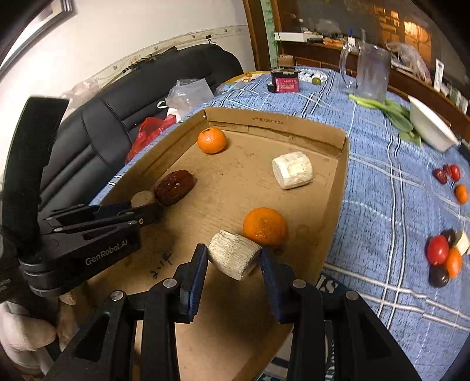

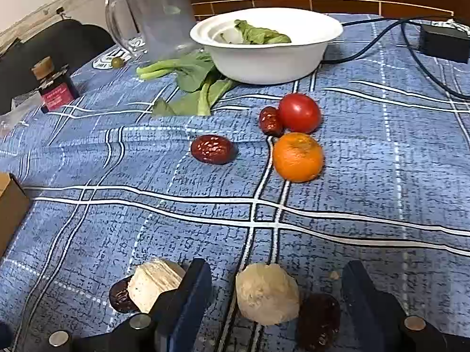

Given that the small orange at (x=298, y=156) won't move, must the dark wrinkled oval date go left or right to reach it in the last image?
right
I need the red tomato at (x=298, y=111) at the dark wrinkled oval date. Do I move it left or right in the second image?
left
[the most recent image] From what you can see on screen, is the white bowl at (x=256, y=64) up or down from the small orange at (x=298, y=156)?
up
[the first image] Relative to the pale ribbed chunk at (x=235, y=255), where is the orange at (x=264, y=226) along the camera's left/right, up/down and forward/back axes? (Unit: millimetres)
right: 21 millimeters / up: 16 millimeters / forward: 18 millimeters
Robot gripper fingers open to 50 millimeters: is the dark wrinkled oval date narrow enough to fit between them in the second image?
yep
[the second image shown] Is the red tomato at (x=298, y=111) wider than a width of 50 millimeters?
nope
